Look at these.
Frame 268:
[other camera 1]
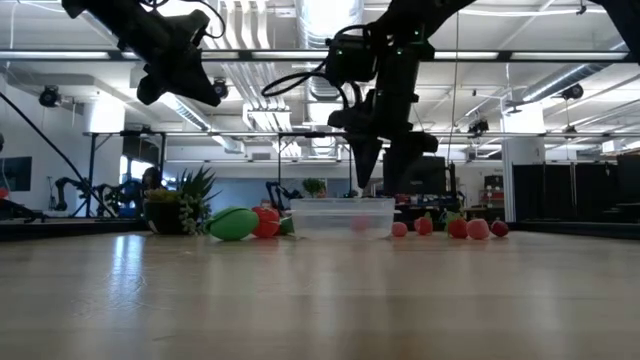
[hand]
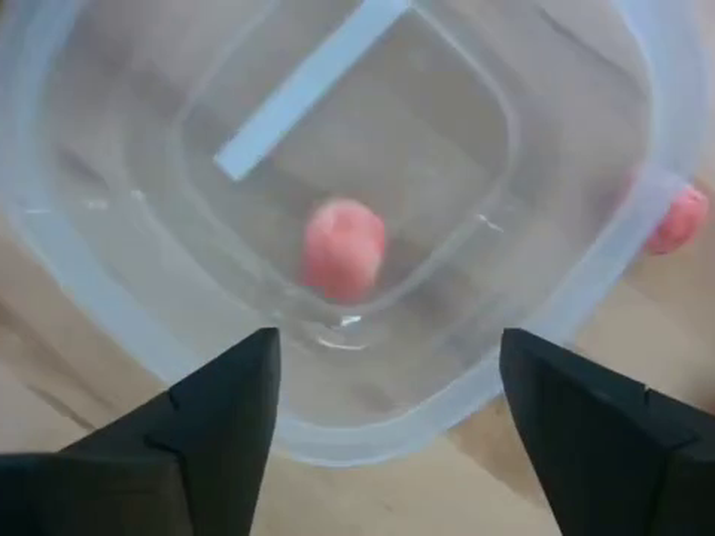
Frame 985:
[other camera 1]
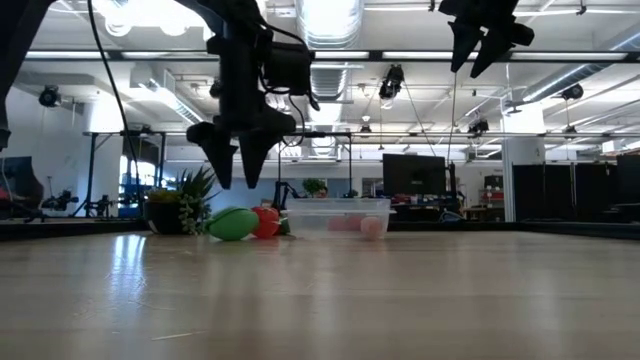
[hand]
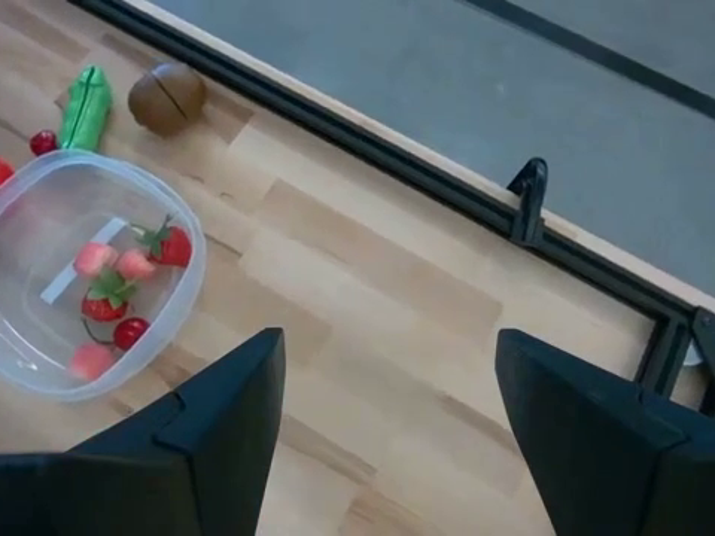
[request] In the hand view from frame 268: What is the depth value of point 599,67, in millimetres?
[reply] 167
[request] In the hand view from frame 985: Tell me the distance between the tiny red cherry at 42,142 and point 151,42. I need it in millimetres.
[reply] 138
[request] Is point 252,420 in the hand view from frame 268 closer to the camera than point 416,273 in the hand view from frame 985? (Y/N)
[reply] Y
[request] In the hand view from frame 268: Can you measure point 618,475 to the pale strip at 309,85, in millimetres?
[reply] 146
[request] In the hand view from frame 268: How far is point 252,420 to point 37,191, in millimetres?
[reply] 155
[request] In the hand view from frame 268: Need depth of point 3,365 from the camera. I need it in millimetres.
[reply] 193
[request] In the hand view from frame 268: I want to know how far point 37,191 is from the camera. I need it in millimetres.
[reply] 183
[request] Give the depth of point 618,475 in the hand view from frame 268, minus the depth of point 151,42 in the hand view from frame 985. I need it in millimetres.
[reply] -387
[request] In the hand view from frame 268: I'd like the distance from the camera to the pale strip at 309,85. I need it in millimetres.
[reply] 167
